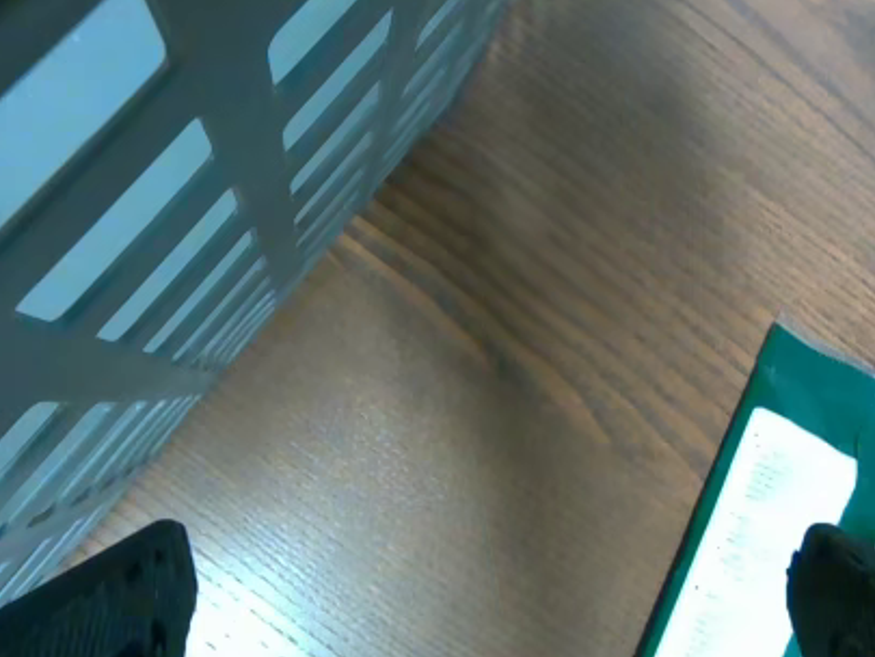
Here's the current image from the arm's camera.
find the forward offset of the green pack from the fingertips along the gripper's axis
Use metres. 0.177 meters
